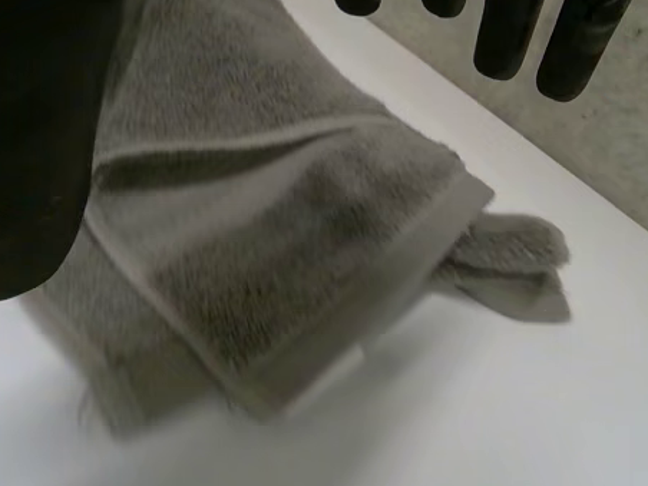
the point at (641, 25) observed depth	541 millimetres.
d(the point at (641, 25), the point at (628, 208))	186 millimetres.
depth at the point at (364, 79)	511 millimetres.
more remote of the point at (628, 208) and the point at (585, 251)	The point at (628, 208).
